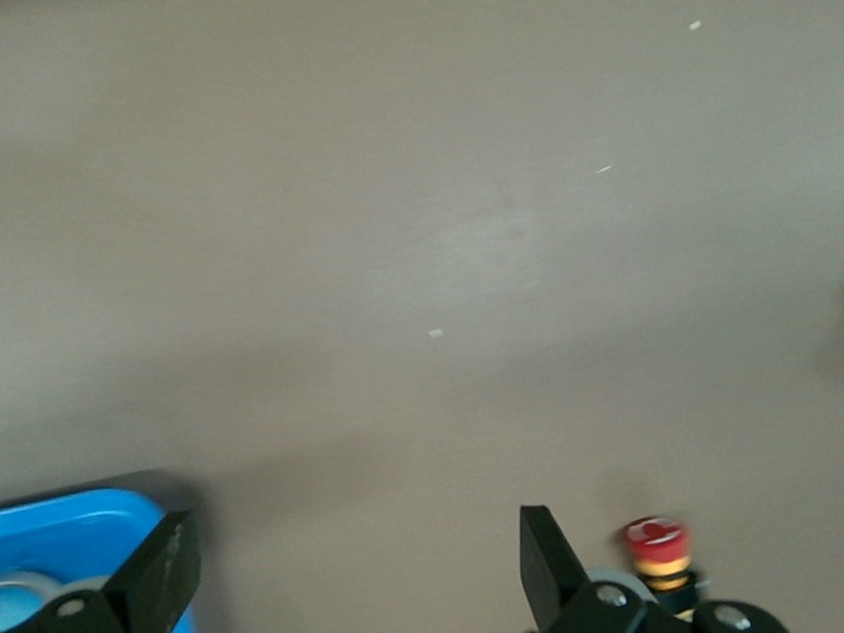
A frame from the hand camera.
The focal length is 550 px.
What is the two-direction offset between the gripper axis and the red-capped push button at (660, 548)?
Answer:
Go 19 centimeters to the right and 11 centimeters down.
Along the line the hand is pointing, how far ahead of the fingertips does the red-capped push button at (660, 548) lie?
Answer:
18 centimeters more.
